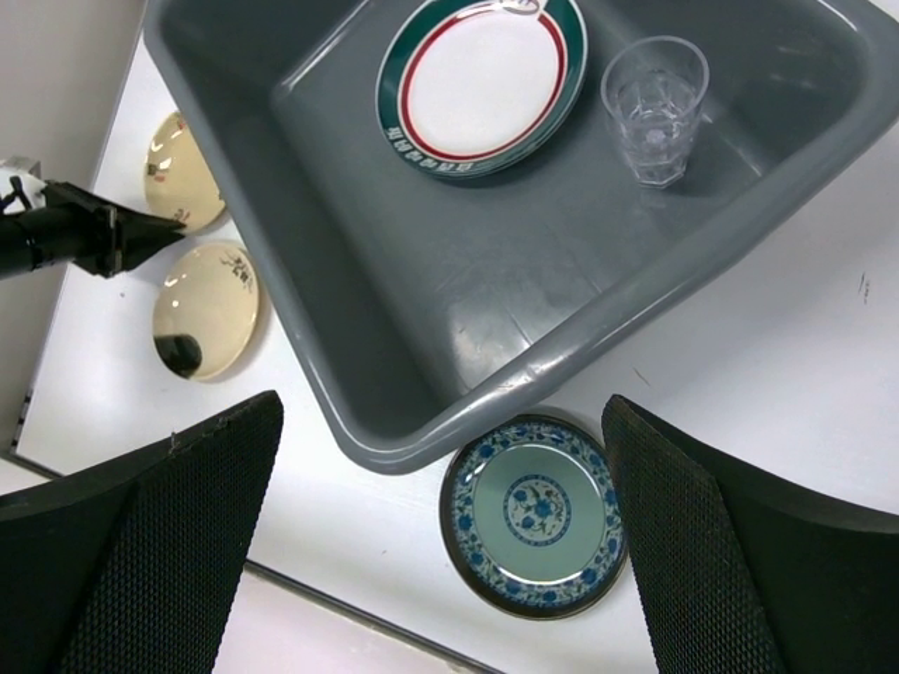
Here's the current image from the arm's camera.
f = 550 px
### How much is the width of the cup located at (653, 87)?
63 millimeters

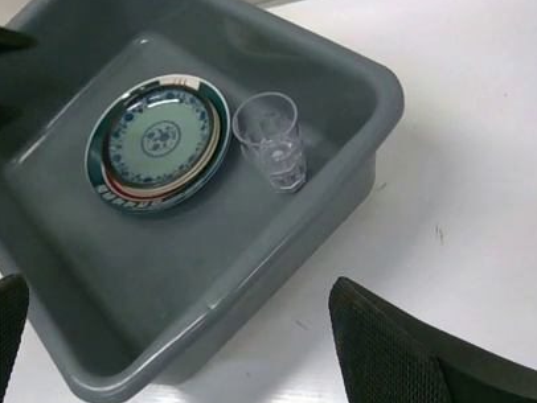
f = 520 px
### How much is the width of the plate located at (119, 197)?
199 millimeters

